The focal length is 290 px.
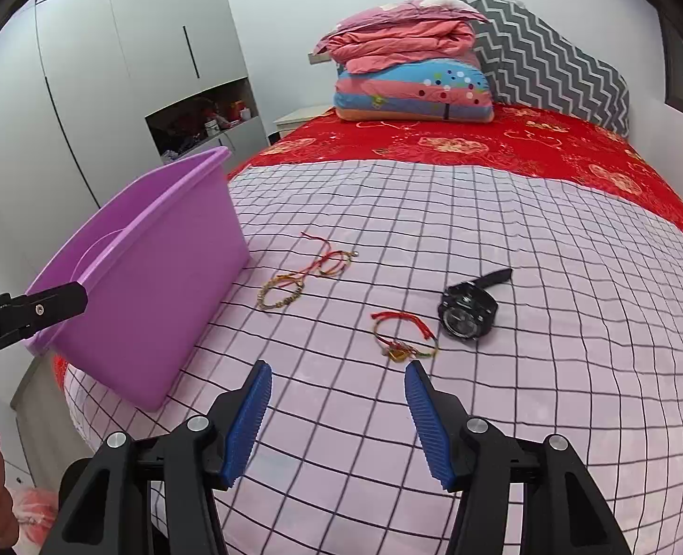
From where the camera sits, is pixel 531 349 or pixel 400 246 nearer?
pixel 531 349

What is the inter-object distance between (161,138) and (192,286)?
194.8 cm

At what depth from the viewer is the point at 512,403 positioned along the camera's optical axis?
0.229m

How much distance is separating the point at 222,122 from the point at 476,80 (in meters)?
1.912

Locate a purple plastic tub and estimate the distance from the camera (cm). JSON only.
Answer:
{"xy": [158, 310], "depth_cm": 27.8}

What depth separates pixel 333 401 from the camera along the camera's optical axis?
270mm

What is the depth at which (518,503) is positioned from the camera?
155 millimetres

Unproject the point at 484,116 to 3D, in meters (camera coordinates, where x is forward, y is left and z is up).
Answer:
(0.897, -0.552, 0.636)

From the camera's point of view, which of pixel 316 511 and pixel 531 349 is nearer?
pixel 316 511

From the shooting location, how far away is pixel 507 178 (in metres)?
0.566

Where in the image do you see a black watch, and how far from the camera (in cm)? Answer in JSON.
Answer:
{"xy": [468, 308], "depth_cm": 27.4}

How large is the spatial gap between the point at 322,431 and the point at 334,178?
56.1 cm

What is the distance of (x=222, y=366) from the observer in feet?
1.034

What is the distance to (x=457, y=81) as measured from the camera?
82.2 centimetres

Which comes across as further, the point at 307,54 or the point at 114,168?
the point at 307,54

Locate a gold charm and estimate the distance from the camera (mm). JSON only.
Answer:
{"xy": [398, 353], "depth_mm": 300}

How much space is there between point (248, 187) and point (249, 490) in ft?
2.284

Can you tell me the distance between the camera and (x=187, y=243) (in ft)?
1.033

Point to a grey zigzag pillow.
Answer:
(548, 61)

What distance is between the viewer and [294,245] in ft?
1.529

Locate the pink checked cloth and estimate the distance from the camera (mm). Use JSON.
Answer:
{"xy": [383, 467], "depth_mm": 211}

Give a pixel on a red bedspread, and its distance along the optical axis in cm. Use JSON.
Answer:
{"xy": [478, 141], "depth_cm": 79.5}

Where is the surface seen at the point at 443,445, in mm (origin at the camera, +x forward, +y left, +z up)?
(67, -29, -47)
